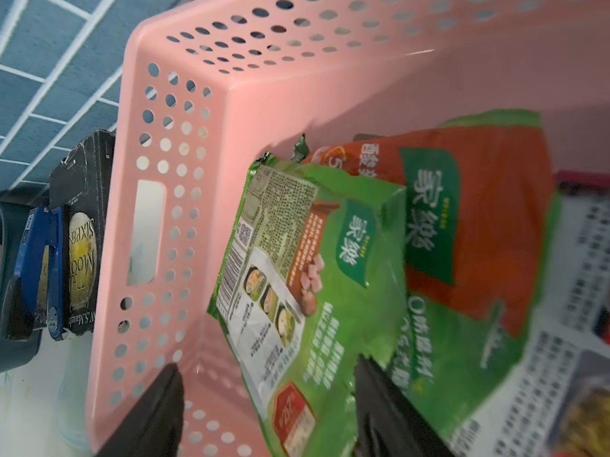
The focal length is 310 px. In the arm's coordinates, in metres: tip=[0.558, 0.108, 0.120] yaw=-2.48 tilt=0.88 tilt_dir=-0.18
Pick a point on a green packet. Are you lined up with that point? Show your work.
Green packet: at (317, 293)
Going straight down, the gripper lands at: (330, 341)
Error right in the picture ≈ -0.008 m
Error up in the picture ≈ 0.017 m
Picture right, in the arm's axes = (cos(yaw), sin(yaw)) = (cos(-2.48), sin(-2.48)) = (-0.789, -0.614)
Picture up, in the arm's axes = (-sin(yaw), cos(yaw)) = (0.614, -0.789)
Move = error right × picture right + error up × picture up = -0.008 × (-0.789, -0.614) + 0.017 × (0.614, -0.789) = (0.017, -0.009) m
Target = tip + move = (0.558, 0.108) + (0.017, -0.009) = (0.575, 0.099) m
Length of the move = √(0.017² + (-0.009)²) = 0.019 m
Lined up (within 0.02 m)? 0.019 < 0.02, so yes
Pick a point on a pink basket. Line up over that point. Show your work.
Pink basket: at (246, 102)
Going straight down, the gripper lands at: (330, 341)
Error right in the picture ≈ -0.098 m
Error up in the picture ≈ 0.145 m
Picture right, in the arm's axes = (cos(yaw), sin(yaw)) = (cos(-2.48), sin(-2.48)) = (-0.789, -0.614)
Picture up, in the arm's axes = (-sin(yaw), cos(yaw)) = (0.614, -0.789)
Move = error right × picture right + error up × picture up = -0.098 × (-0.789, -0.614) + 0.145 × (0.614, -0.789) = (0.166, -0.054) m
Target = tip + move = (0.558, 0.108) + (0.166, -0.054) = (0.724, 0.054) m
Length of the move = √(0.166² + (-0.054)²) = 0.175 m
Lined up to begin with (within 0.02 m)? 0.175 ≥ 0.02, so no
